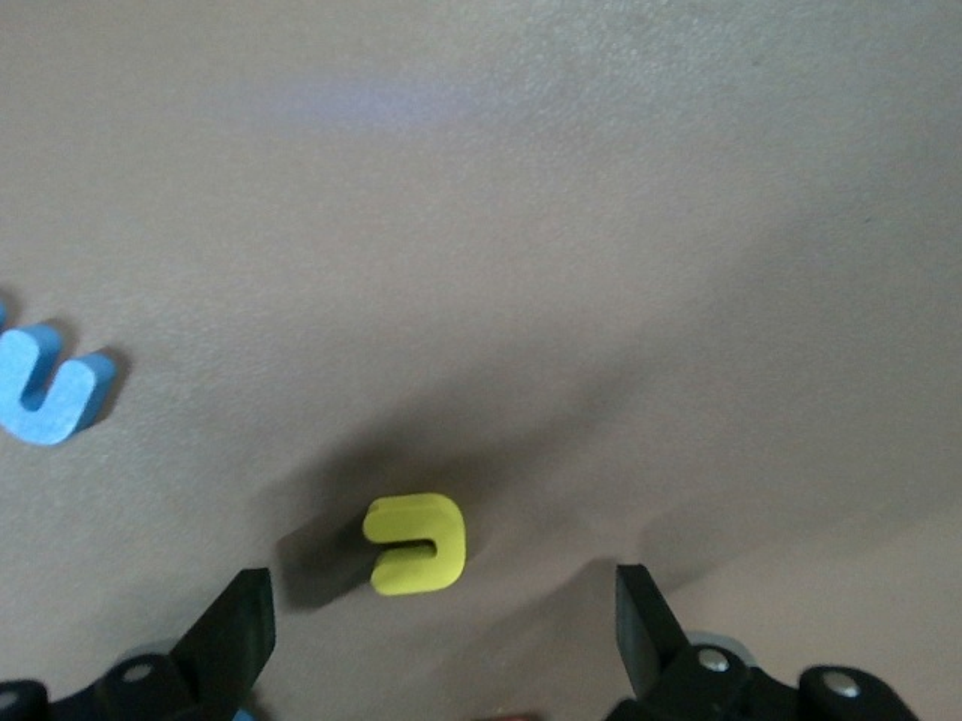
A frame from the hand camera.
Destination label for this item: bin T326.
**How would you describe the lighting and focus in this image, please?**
Dim, with soft shadows and slightly soft focus

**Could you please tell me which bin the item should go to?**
The item should go to bin T326.

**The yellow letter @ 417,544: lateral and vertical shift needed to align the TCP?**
0.6 cm to the left, 1.5 cm up

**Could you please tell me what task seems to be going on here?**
A gripper seems to be moving in to pick up a small yellow foam piece.

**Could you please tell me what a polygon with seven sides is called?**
A heptagon

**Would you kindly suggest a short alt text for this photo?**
Gripper above colourful foam pieces on a plain surface

